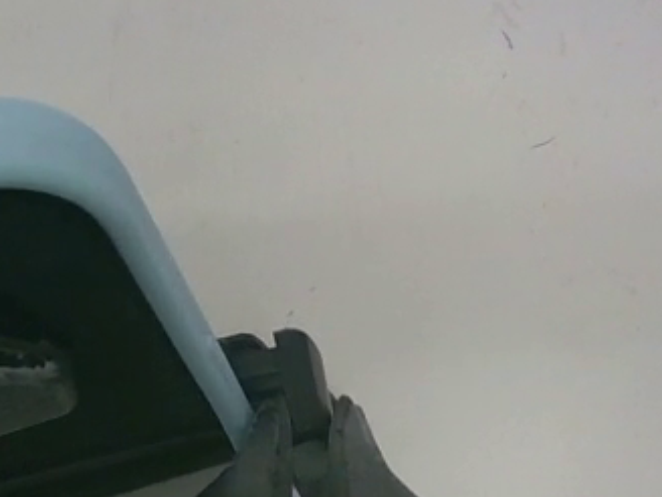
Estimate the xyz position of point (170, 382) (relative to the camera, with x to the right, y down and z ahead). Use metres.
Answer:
(-0.029, 0.024, 0.141)

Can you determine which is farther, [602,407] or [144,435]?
[602,407]

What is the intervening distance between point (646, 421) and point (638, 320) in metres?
0.05

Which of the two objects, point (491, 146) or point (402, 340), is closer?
point (402, 340)

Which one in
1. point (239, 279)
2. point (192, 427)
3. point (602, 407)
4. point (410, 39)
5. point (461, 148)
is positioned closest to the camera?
point (192, 427)

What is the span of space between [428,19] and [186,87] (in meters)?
0.14

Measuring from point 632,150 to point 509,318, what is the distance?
11.8cm

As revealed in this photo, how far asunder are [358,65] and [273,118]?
0.06 metres

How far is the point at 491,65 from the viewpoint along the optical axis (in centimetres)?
44.6

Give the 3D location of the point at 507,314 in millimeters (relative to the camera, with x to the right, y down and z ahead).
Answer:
(85, 32, 379)

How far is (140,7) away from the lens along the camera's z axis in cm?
46.8

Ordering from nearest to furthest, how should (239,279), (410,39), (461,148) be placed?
(239,279), (461,148), (410,39)

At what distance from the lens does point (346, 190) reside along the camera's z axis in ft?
1.35

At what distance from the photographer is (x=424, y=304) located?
0.38 meters

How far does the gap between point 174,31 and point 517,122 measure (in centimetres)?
19.8

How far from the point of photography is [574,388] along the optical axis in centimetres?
36.1

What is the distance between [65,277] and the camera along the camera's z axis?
11.9cm

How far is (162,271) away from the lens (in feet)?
0.41

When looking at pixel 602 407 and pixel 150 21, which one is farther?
pixel 150 21

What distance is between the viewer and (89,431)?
5.79 inches

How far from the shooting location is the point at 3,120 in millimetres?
108

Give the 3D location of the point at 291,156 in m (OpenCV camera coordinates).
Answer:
(-0.021, -0.047, 0.421)

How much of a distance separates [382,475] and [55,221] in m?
0.06
